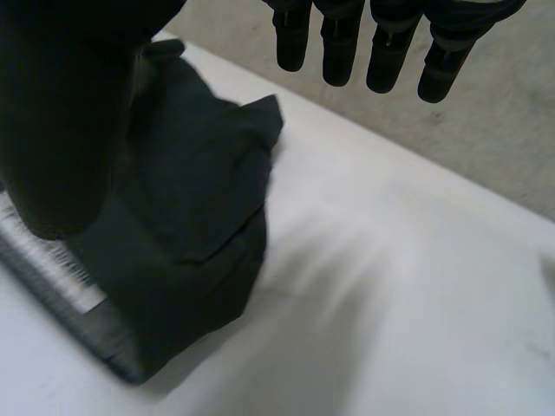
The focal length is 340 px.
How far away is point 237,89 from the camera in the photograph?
2.056 feet

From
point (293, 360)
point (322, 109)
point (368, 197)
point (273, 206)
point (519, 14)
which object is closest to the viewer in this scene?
point (293, 360)

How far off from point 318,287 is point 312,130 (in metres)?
0.35

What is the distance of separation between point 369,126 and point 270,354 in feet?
1.88

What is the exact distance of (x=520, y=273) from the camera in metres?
0.36

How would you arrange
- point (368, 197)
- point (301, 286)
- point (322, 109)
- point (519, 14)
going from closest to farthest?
point (301, 286) < point (368, 197) < point (519, 14) < point (322, 109)

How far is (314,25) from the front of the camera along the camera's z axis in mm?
674

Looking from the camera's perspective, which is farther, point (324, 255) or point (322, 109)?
point (322, 109)

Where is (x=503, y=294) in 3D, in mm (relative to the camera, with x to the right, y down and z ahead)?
(215, 84, 317)

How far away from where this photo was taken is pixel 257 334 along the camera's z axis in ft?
0.67

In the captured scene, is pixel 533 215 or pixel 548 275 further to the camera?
pixel 533 215

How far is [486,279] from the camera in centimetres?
32.9

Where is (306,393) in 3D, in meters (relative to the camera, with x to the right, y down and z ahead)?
(0.017, 0.101, 0.181)

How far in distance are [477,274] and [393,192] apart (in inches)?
5.61

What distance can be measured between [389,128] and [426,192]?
0.723ft

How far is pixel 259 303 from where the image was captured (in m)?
0.22

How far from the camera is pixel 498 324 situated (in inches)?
10.89

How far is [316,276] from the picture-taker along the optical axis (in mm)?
260

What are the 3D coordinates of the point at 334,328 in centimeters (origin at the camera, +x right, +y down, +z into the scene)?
(3.9, 8.1, 22.4)

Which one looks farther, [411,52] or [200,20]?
[200,20]

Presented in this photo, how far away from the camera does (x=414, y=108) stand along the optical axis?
2.038ft

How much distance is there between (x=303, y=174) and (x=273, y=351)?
0.24 metres

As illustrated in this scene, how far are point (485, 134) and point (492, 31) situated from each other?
15.8 centimetres
